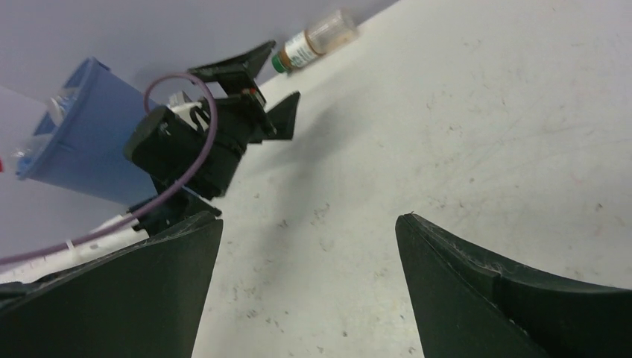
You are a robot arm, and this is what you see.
1. How far away from the viewer does the spot at (197, 178) sit? Round it.
15 inches
2. Give me the depth of the spot at (327, 315). Round it.
15 inches
3. Which is more close to camera, the spot at (329, 215) or the spot at (577, 195)?
The spot at (577, 195)
4. Order the spot at (521, 133) and the spot at (86, 21) by distance to the camera: which is closest?
The spot at (521, 133)
